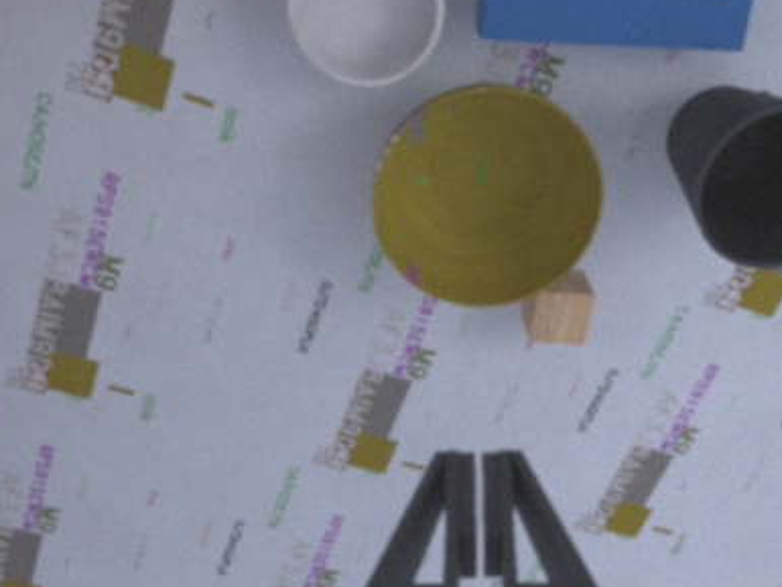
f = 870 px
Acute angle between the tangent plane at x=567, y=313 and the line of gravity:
90 degrees
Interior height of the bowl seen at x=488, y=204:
5 cm
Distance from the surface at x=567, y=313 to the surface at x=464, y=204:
8 cm
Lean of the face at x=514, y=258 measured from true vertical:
36 degrees
